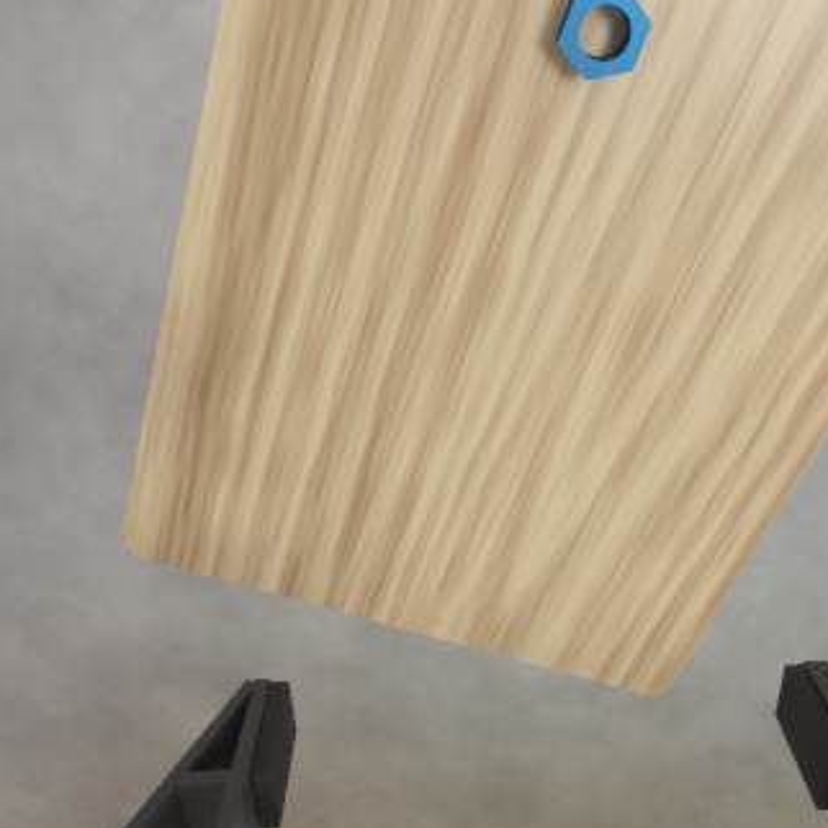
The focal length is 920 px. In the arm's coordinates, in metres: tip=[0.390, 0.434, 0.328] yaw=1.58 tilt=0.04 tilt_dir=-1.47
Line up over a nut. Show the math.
Nut: at (631, 37)
Where the gripper would land: (494, 193)
Offset right in the picture ≈ 0.042 m
Offset up in the picture ≈ 0.051 m
Picture right, in the arm's axes = (cos(yaw), sin(yaw)) = (cos(1.58), sin(1.58)) = (-0.009, 1.000)
Picture up, in the arm's axes = (-sin(yaw), cos(yaw)) = (-1.000, -0.009)
Move = offset right * picture right + offset up * picture up = 0.042 * (-0.009, 1.000) + 0.051 * (-1.000, -0.009) = (-0.051, 0.042) m
New position = tip + move = (0.390, 0.434) + (-0.051, 0.042) = (0.339, 0.476) m
Distance to move = sqrt((-0.051)^2 + 0.042^2) = 0.066 m
Already lined up (within 0.02 m)? 0.066 >= 0.02, so no
